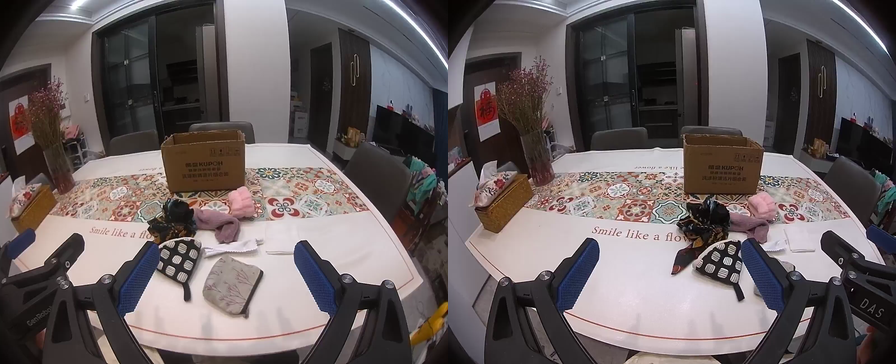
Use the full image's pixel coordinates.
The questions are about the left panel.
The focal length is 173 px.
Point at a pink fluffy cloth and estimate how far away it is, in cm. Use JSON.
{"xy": [241, 206], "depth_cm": 39.4}
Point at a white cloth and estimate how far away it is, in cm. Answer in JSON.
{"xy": [232, 247], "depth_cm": 33.3}
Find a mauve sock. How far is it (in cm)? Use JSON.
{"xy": [221, 224], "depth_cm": 37.0}
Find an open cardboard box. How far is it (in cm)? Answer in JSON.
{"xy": [204, 165], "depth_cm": 47.5}
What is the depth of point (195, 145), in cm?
44.1
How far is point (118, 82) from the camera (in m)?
1.39
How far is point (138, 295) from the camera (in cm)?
7.2
